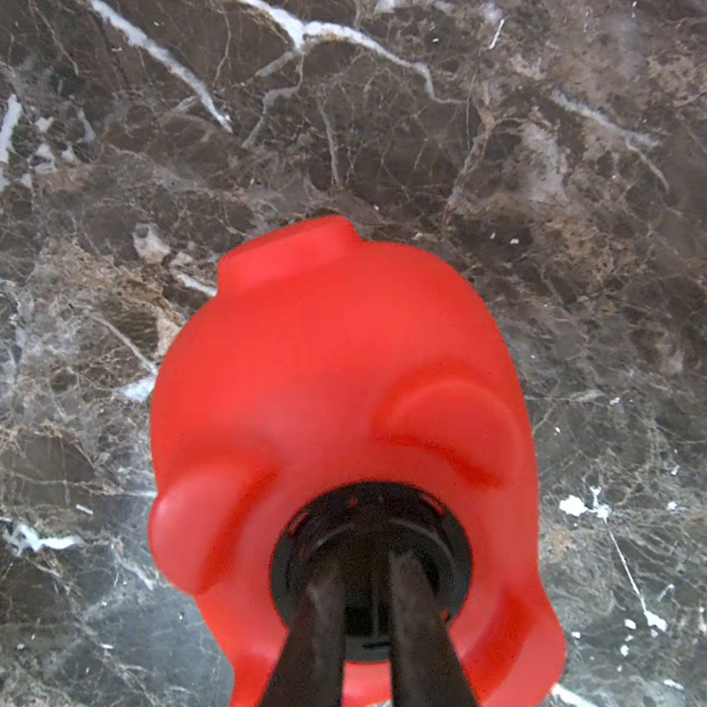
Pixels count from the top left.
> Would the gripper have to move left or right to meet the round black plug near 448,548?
Right
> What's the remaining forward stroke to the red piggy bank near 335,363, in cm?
2.1 cm
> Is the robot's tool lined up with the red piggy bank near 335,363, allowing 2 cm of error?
No
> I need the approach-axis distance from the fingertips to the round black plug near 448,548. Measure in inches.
0.3 in
